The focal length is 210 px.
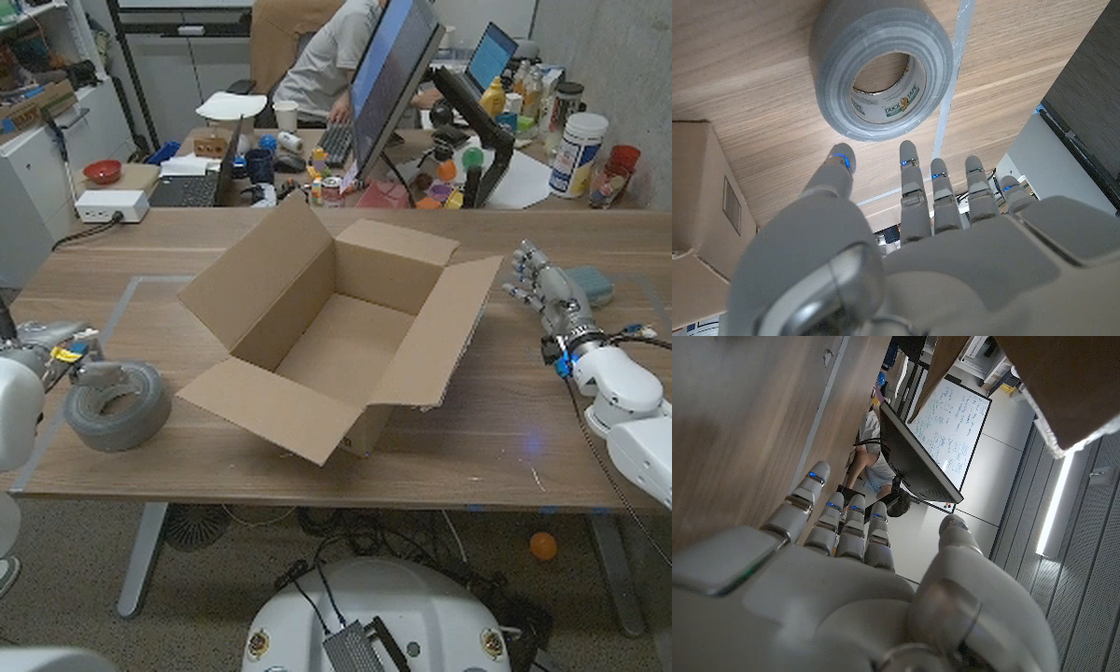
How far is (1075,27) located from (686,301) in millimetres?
733

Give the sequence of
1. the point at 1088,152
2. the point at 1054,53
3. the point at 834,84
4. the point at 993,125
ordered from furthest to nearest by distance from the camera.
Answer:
the point at 1088,152 → the point at 993,125 → the point at 1054,53 → the point at 834,84

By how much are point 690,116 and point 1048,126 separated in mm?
2138

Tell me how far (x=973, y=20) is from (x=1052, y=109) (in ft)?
6.151

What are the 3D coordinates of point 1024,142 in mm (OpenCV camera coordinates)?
(1018, -183, 1649)

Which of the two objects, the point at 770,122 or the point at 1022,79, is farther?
the point at 1022,79

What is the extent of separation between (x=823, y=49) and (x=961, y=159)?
0.400 metres

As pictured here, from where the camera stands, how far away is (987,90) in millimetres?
335

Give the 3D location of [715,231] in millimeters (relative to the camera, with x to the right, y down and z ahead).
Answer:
(-180, 59, 204)

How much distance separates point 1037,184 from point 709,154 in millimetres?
1775

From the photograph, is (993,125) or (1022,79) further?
(993,125)

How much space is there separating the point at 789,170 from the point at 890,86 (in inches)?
7.89

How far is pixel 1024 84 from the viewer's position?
1.163 feet

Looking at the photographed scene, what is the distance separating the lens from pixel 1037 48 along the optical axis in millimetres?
301

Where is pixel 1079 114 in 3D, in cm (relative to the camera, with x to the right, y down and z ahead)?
(130.5, -34.7, 148.6)

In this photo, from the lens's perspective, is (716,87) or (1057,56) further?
(1057,56)

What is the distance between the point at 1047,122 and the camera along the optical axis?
174.1 cm

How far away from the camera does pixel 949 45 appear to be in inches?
7.54

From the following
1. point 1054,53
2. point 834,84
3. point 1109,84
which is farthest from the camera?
point 1109,84

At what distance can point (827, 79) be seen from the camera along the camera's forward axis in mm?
178

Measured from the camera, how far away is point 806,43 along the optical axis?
199mm

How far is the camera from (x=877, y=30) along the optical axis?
162 millimetres

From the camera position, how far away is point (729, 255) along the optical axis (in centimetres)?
23.2
